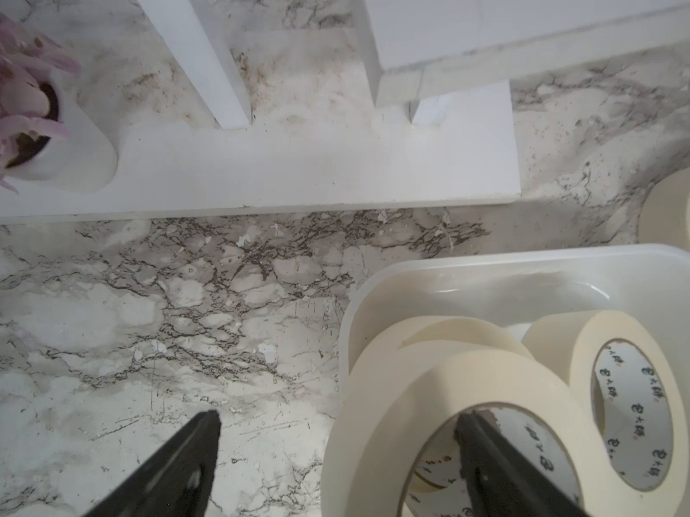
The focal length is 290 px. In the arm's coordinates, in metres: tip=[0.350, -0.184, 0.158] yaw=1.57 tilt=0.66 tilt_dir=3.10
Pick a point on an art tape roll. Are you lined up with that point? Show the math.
Art tape roll: pixel (598, 349)
Going straight down, the gripper lands at: (331, 365)
Error right in the picture: about 0.160 m
Error up in the picture: about 0.015 m
Picture right, in the arm's axes = (cos(yaw), sin(yaw)) = (cos(1.57), sin(1.57)) = (0.001, 1.000)
Picture up, in the arm's axes = (-sin(yaw), cos(yaw)) = (-1.000, 0.001)
Move = error right * picture right + error up * picture up = 0.160 * (0.001, 1.000) + 0.015 * (-1.000, 0.001) = (-0.015, 0.160) m
Goal = tip + move = (0.350, -0.184) + (-0.015, 0.160) = (0.335, -0.024) m
Distance to move = sqrt((-0.015)^2 + 0.160^2) = 0.161 m
Lined up (within 0.02 m)? 0.161 >= 0.02, so no
